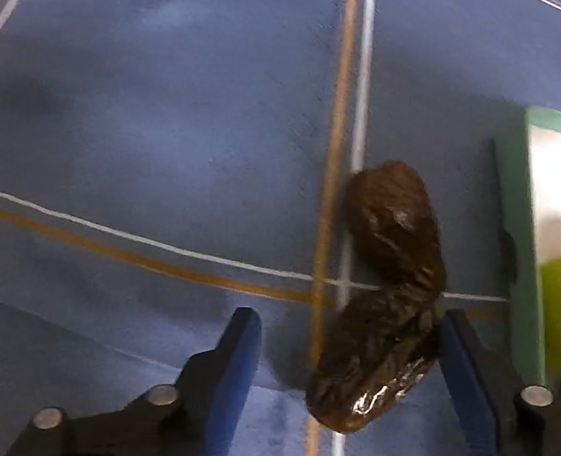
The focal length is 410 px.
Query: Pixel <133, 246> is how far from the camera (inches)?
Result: 5.8 in
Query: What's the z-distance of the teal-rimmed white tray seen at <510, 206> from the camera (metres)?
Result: 0.158 m
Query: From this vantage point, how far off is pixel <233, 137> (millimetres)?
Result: 163 mm
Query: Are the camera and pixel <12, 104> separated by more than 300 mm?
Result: no
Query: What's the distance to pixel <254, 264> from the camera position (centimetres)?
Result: 15.1 cm
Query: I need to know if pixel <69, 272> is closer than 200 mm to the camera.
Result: yes
